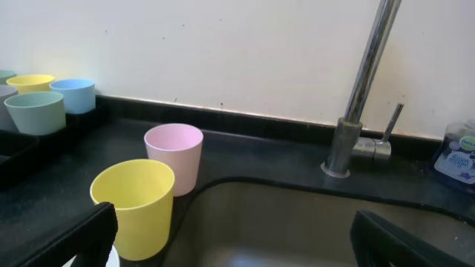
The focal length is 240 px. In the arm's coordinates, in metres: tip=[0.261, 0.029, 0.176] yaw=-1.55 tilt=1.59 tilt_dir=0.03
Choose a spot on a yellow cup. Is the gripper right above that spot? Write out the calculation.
Yellow cup: pixel (134, 185)
Where the gripper would land: below the picture
Gap right in the picture ≈ -0.111 m
Gap up in the picture ≈ 0.139 m
Picture right, in the arm's axes = (cos(yaw), sin(yaw)) = (cos(-1.55), sin(-1.55)) = (0.021, -1.000)
Picture up, in the arm's axes = (-sin(yaw), cos(yaw)) = (1.000, 0.021)
Move = gap right * picture right + gap up * picture up = -0.111 * (0.021, -1.000) + 0.139 * (1.000, 0.021) = (0.137, 0.114) m
Target = tip + move = (0.261, 0.029) + (0.137, 0.114) = (0.398, 0.143) m
Length of the move = sqrt(0.137^2 + 0.114^2) = 0.178 m
Lined up (within 0.02 m)? 0.178 >= 0.02, so no
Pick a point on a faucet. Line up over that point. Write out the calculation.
Faucet: pixel (350, 144)
Where the gripper would land: below the picture
Gap right in the picture ≈ 0.180 m
Gap up in the picture ≈ 0.262 m
Picture right, in the arm's axes = (cos(yaw), sin(yaw)) = (cos(-1.55), sin(-1.55)) = (0.021, -1.000)
Picture up, in the arm's axes = (-sin(yaw), cos(yaw)) = (1.000, 0.021)
Move = gap right * picture right + gap up * picture up = 0.180 * (0.021, -1.000) + 0.262 * (1.000, 0.021) = (0.266, -0.174) m
Target = tip + move = (0.261, 0.029) + (0.266, -0.174) = (0.527, -0.145) m
Length of the move = sqrt(0.266^2 + (-0.174)^2) = 0.318 m
Lined up before the move (within 0.02 m)? 0.318 >= 0.02, so no
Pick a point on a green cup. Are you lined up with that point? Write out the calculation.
Green cup: pixel (35, 108)
Where the gripper would land: below the picture
Gap right in the picture ≈ -0.306 m
Gap up in the picture ≈ 0.261 m
Picture right, in the arm's axes = (cos(yaw), sin(yaw)) = (cos(-1.55), sin(-1.55)) = (0.021, -1.000)
Picture up, in the arm's axes = (-sin(yaw), cos(yaw)) = (1.000, 0.021)
Move = gap right * picture right + gap up * picture up = -0.306 * (0.021, -1.000) + 0.261 * (1.000, 0.021) = (0.255, 0.311) m
Target = tip + move = (0.261, 0.029) + (0.255, 0.311) = (0.516, 0.340) m
Length of the move = sqrt(0.255^2 + 0.311^2) = 0.402 m
Lined up (within 0.02 m)? 0.402 >= 0.02, so no
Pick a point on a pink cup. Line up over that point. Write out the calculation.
Pink cup: pixel (174, 139)
Where the gripper would land: below the picture
Gap right in the picture ≈ -0.091 m
Gap up in the picture ≈ 0.238 m
Picture right, in the arm's axes = (cos(yaw), sin(yaw)) = (cos(-1.55), sin(-1.55)) = (0.021, -1.000)
Picture up, in the arm's axes = (-sin(yaw), cos(yaw)) = (1.000, 0.021)
Move = gap right * picture right + gap up * picture up = -0.091 * (0.021, -1.000) + 0.238 * (1.000, 0.021) = (0.236, 0.096) m
Target = tip + move = (0.261, 0.029) + (0.236, 0.096) = (0.497, 0.125) m
Length of the move = sqrt(0.236^2 + 0.096^2) = 0.255 m
Lined up before the move (within 0.02 m)? 0.255 >= 0.02, so no
